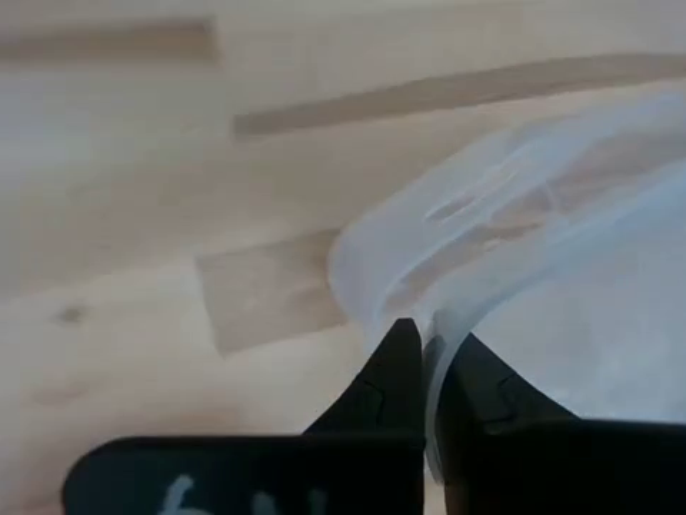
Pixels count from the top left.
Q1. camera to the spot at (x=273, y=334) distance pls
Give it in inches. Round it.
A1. 9 in

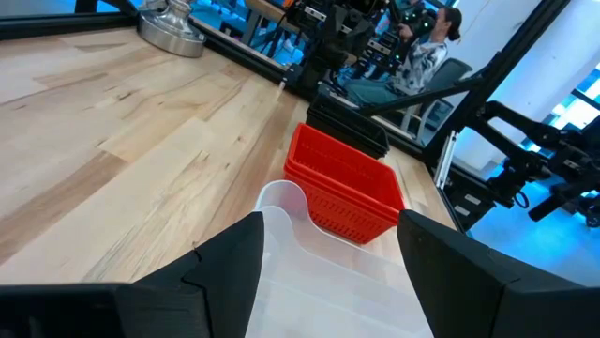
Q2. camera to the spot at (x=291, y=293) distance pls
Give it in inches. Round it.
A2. 11 in

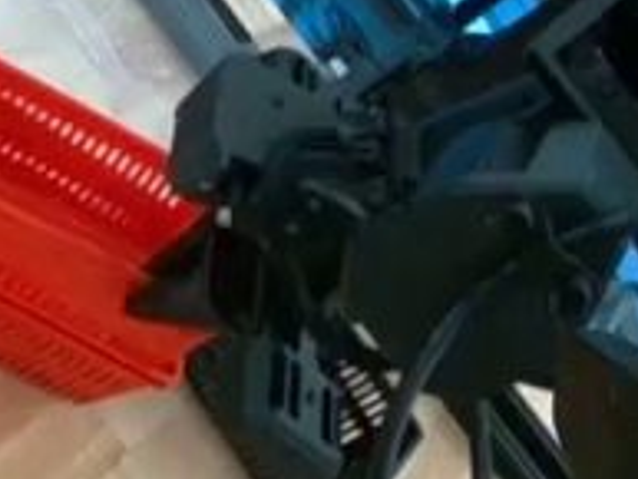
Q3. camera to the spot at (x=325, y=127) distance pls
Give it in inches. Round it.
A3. 15 in

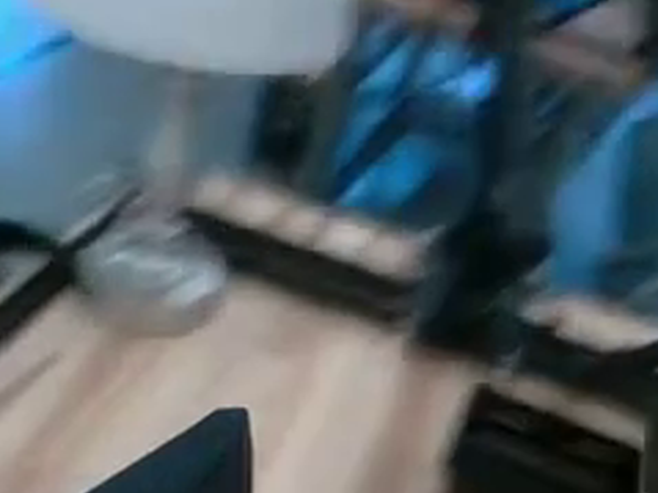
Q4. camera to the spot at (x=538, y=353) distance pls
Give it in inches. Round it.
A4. 35 in

